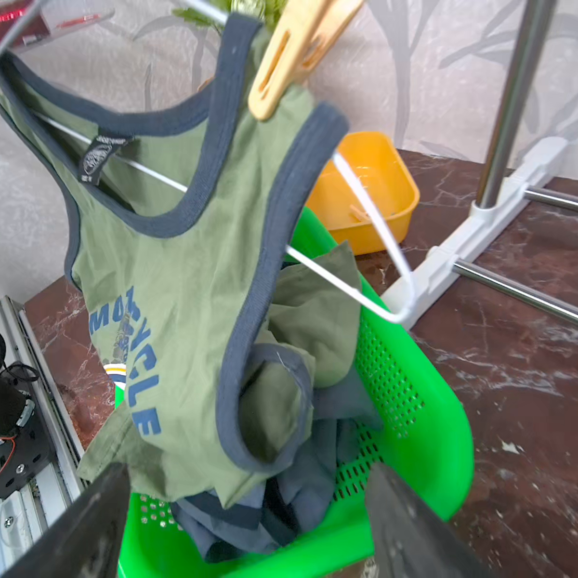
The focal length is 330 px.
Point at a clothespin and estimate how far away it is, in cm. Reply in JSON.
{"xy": [315, 20], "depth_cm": 11.8}
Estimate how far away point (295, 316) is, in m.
0.312
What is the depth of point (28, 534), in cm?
35.1
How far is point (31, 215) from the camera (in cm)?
64.6
